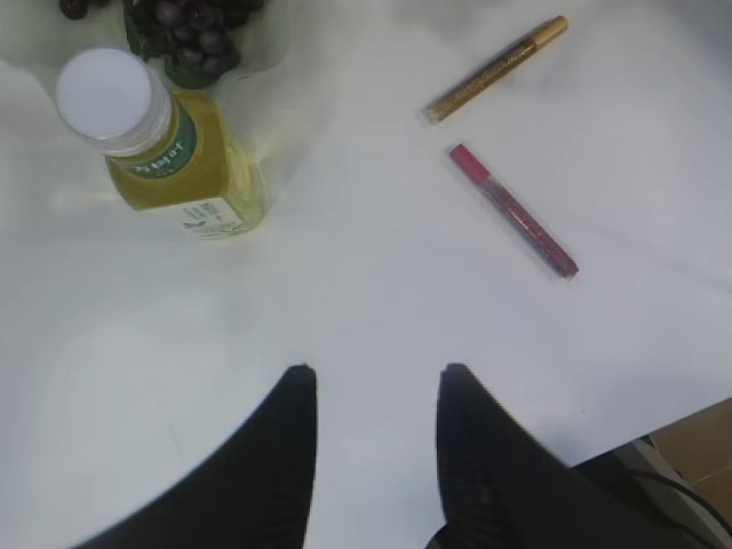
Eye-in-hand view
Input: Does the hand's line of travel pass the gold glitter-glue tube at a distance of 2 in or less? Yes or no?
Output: No
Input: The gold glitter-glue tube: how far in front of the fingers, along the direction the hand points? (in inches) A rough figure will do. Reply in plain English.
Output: 14 in ahead.
